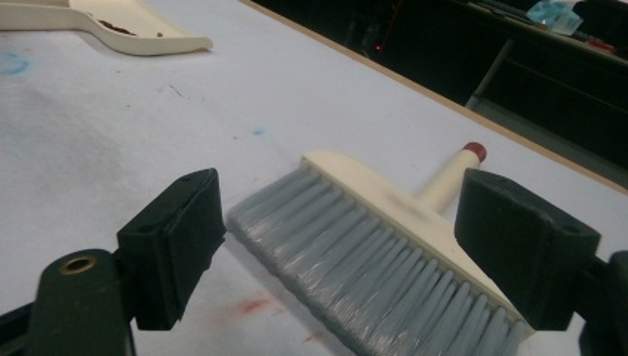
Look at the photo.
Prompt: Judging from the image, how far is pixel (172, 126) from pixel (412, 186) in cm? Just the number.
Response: 19.2

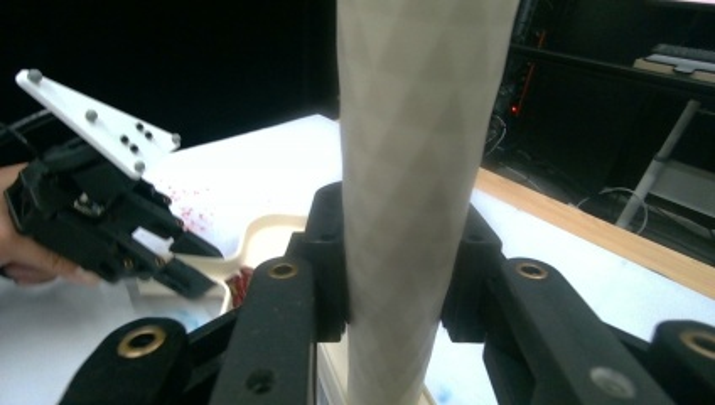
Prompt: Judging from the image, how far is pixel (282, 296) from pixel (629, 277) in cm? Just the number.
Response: 41.3

